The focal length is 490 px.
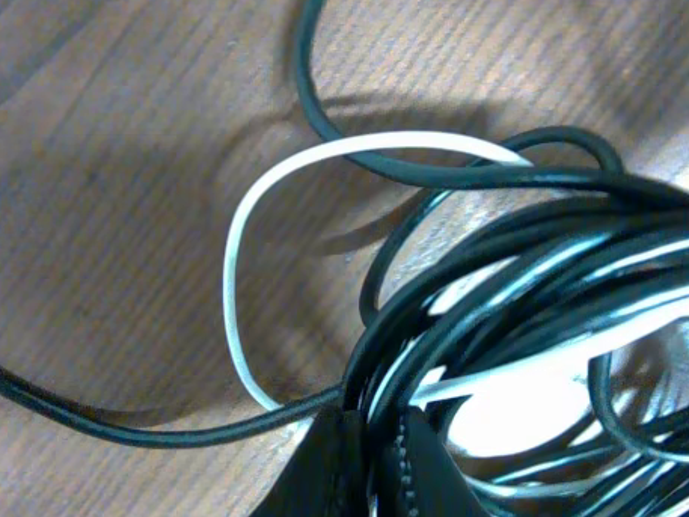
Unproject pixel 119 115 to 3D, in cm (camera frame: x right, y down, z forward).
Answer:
(-6.3, -4.0, 14.1)

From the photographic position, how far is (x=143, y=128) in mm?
141

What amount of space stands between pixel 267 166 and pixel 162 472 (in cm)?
9.5

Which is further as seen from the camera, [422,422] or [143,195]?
[143,195]

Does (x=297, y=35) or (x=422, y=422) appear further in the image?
(x=297, y=35)

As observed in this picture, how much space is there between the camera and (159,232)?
143mm

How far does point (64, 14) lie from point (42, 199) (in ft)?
0.170

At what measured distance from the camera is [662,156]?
0.136m

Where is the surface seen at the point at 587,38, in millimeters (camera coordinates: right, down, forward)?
(69, -63, 135)

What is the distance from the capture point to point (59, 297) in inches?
5.70

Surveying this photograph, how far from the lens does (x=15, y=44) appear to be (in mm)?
141

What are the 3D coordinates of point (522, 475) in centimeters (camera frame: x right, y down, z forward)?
(5.2, 6.4, 14.0)

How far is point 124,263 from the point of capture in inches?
5.65

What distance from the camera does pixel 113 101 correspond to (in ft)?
0.462

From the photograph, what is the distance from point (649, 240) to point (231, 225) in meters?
0.104

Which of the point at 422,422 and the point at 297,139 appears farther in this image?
the point at 297,139

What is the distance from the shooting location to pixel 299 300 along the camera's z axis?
5.60 inches

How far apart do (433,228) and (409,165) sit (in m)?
0.021

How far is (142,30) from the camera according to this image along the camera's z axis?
0.139 metres

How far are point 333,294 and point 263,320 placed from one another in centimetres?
2.2

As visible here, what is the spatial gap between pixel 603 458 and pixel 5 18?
0.692ft
